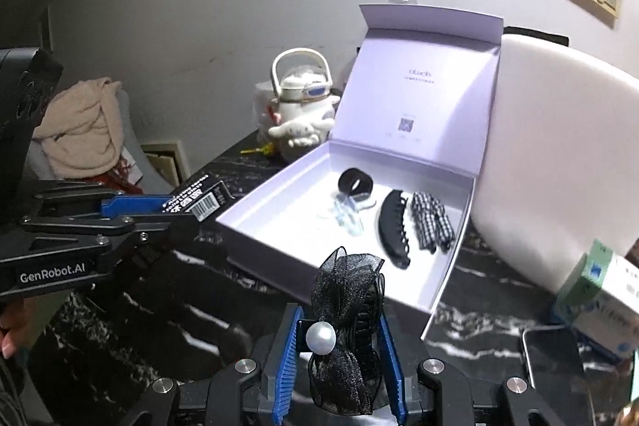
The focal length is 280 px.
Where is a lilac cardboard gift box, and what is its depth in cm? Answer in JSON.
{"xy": [412, 120], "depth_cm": 35.3}
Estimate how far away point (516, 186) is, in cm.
26.2
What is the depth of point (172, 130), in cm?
85.3
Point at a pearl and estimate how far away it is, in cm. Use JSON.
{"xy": [321, 335], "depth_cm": 8.7}
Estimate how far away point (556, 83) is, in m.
0.169
